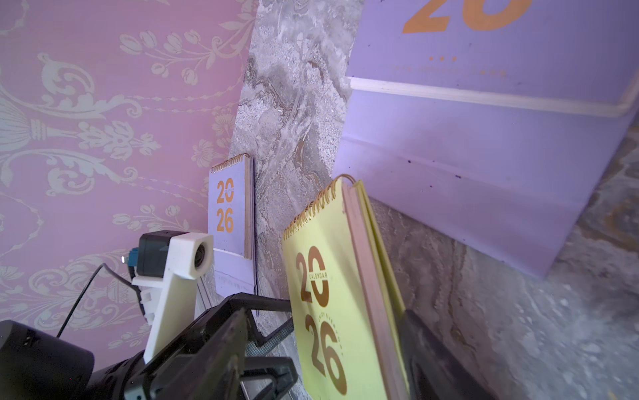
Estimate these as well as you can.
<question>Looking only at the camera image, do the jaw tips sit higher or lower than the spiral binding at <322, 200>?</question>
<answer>lower</answer>
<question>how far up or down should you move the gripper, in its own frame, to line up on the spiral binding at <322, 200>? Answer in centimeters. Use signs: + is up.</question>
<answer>2.9</answer>
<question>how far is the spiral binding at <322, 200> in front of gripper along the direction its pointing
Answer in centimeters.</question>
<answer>5.0</answer>
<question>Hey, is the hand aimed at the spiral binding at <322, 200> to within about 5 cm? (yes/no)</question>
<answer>yes</answer>
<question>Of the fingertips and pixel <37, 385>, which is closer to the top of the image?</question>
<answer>the fingertips</answer>
